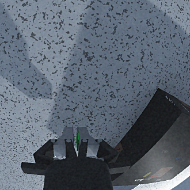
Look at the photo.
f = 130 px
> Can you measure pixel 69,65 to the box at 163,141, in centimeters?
13.6
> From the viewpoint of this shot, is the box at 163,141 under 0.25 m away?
yes
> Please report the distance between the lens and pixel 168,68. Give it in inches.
5.8
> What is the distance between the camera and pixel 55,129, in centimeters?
16.6
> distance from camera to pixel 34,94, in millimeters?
135
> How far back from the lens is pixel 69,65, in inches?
5.0
